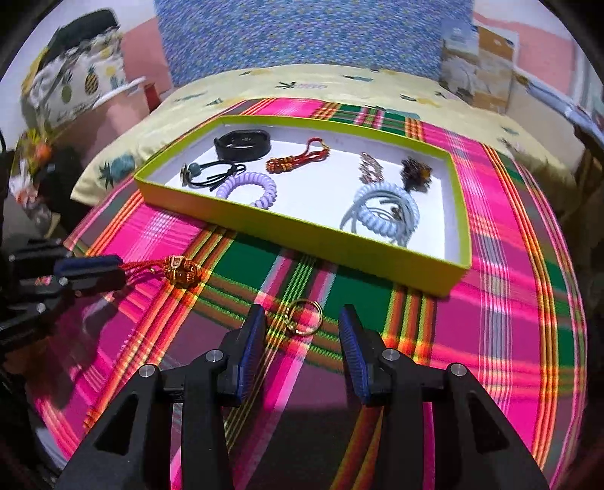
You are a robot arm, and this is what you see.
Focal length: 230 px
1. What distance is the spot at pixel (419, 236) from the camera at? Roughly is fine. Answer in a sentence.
The spot at pixel (419, 236) has a depth from the camera of 0.16 metres.
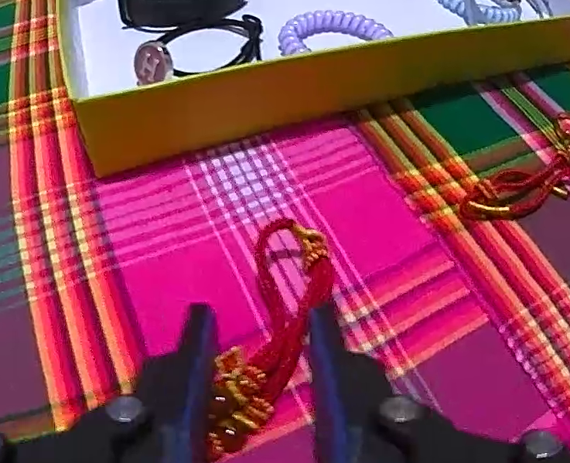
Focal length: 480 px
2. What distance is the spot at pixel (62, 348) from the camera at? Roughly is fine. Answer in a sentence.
The spot at pixel (62, 348) has a depth from the camera of 0.12 metres.
